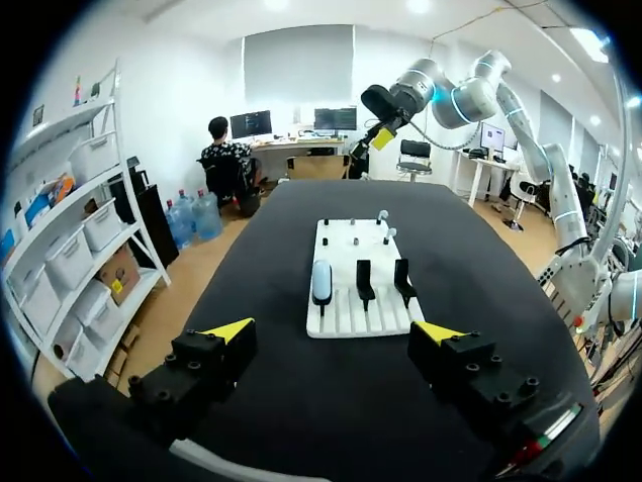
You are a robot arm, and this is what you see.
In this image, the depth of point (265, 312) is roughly 29 cm.
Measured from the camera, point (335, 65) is 208 cm away.
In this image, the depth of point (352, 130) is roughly 256 cm.
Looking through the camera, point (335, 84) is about 224 cm away.
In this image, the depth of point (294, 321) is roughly 28 cm.
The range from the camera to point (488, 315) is 24 cm.
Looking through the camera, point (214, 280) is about 35 cm away.
